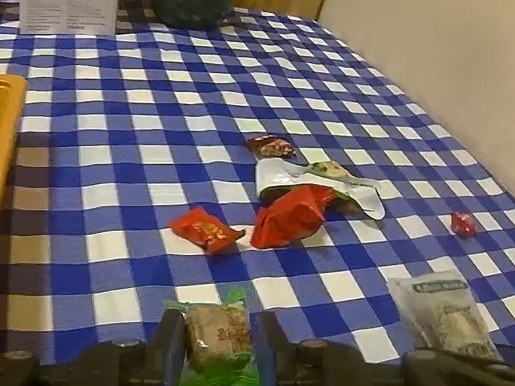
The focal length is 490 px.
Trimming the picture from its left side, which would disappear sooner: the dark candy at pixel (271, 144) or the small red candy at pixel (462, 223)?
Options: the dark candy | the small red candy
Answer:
the dark candy
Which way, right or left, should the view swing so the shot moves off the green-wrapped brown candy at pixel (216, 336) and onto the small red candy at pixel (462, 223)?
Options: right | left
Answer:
right
